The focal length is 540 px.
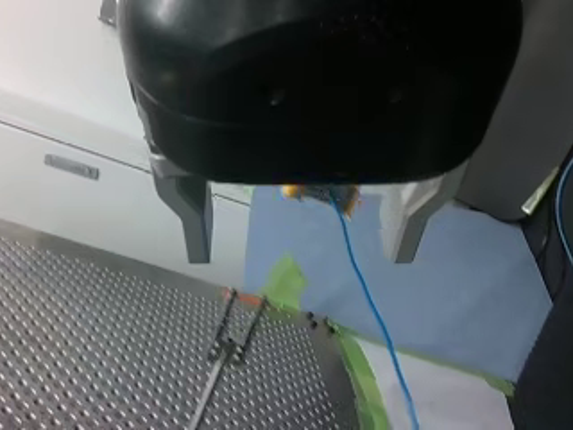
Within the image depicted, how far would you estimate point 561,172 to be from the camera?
128.9cm

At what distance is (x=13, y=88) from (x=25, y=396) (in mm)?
1126

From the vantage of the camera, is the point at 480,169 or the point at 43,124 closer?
the point at 43,124

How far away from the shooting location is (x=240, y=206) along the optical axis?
4.144 feet

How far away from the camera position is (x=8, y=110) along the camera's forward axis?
3.954 feet

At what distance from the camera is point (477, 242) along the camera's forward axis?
1274 mm

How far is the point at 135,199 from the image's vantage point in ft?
4.046

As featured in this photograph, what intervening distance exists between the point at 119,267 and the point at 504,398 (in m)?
0.633

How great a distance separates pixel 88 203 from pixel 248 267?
420 mm

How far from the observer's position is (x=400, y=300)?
1105mm

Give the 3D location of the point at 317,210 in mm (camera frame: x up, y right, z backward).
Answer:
(10, 71, -1247)

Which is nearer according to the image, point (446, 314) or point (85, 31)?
point (446, 314)

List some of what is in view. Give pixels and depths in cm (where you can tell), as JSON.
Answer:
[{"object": "forked clip", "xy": [230, 344], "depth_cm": 42.1}, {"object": "cable", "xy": [376, 314]}]

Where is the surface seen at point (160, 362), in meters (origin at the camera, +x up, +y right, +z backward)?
(-0.160, -0.136, -0.577)

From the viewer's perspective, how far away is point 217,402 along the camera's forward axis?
55.2 centimetres

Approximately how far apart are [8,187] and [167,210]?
1.162ft

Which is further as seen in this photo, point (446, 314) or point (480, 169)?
point (480, 169)

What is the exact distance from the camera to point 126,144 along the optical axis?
1.322m
